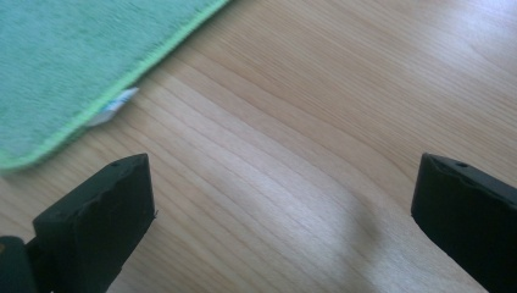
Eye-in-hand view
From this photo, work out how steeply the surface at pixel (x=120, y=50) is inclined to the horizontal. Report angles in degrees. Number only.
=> 7
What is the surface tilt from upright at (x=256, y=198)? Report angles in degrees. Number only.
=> 90
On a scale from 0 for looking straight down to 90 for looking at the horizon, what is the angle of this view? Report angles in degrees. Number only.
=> 25
